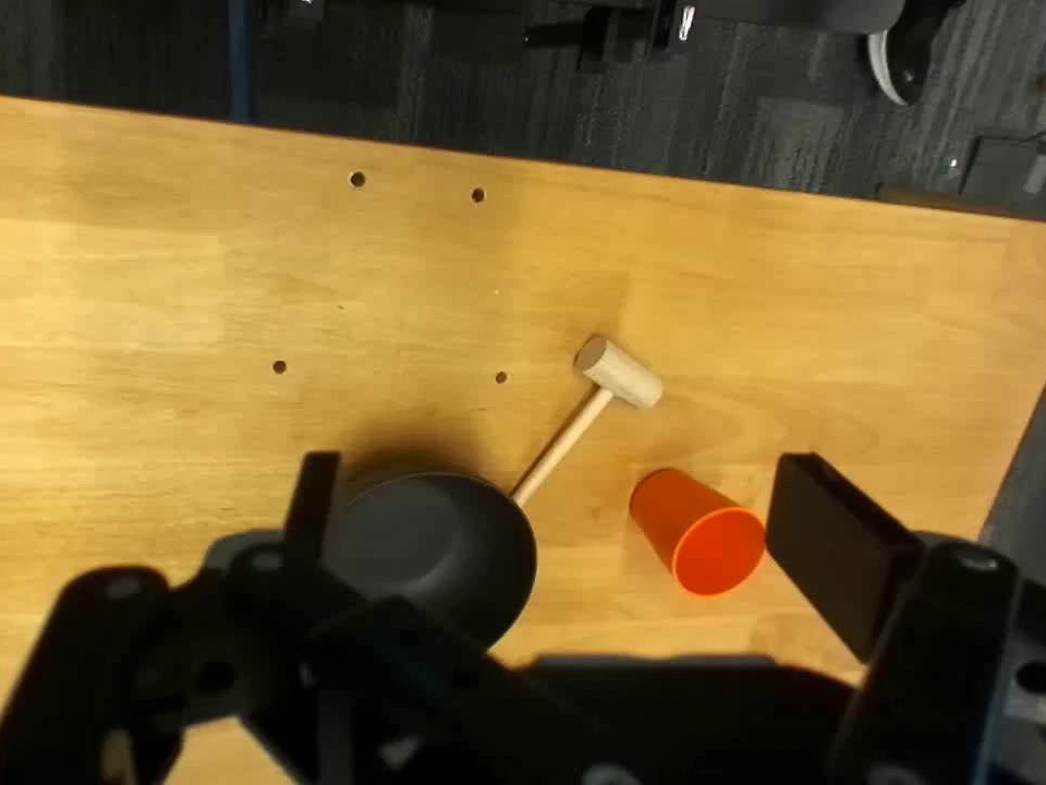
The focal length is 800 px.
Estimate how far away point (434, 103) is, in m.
1.280
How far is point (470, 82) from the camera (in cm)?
128.1
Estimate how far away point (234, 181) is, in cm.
49.2
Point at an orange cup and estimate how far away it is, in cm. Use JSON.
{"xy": [701, 554], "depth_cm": 64.9}
